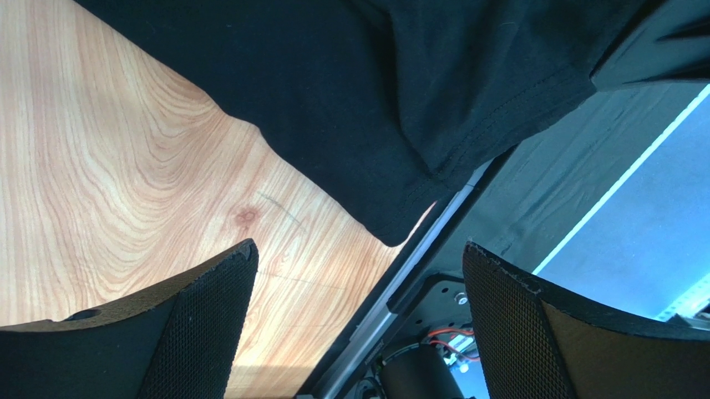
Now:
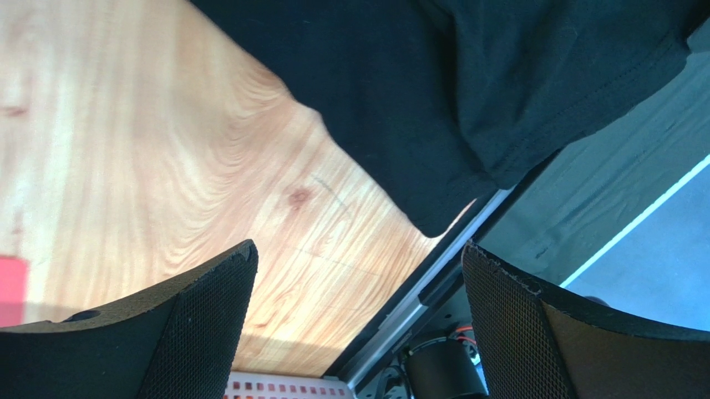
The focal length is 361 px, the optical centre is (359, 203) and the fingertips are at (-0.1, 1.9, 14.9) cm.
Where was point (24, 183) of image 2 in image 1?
out of view
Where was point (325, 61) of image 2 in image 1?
[255, 69]
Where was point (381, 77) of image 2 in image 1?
[320, 82]
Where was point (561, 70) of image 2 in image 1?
[505, 66]
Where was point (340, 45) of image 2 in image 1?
[270, 49]
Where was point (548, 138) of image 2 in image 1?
[489, 133]
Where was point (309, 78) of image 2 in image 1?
[239, 89]
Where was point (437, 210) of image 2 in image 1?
[396, 218]
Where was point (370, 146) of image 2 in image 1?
[317, 156]
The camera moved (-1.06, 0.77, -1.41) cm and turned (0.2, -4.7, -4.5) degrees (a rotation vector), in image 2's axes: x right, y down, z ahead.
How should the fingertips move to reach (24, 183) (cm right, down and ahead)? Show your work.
Same point in image 1: out of view, so can't triangulate
Depth by eye ≈ 18.6 cm
Right of the camera ≈ -17.5 cm
Down from the camera ≈ -1.0 cm
From the fingertips = (right, down, depth) − fingertips = (-17.5, -1.0, 18.6) − (-0.1, 1.9, 14.9) = (-17.4, -2.9, 3.7) cm
Would the fingertips close on that exact spot? no
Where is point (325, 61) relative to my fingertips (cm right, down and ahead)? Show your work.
Same point in image 1: (255, 69)
Lens distortion: small
Corrected for the turn = (255, 69) rotated by (-0.2, 4.7, 4.5) degrees = (297, 66)
Disparity in x = 297 − 325 = -28 px
Pixels from centre = 297 − 359 = -62 px
Depth = (focal length × move right − pixels from centre × move ahead) / disparity = (361 × (-1.06) − (-62) × (-1.41)) / (-28) = (-382.66 − 87.42) / (-28) = -470.08 / (-28) = 16.8 cm
Right of the camera = (x − centre x) × depth / focal length = (325 − 359) × 16.8 / 361 = -1.6 cm
Down from the camera = (y − centre y) × depth / focal length = (61 − 203) × 16.8 / 361 = -6.6 cm
From the fingertips = (right, down, depth) − fingertips = (-1.6, -6.6, 16.8) − (-0.1, 1.9, 14.9) = (-1.5, -8.5, 1.9) cm
Would the fingertips close on that exact spot? no
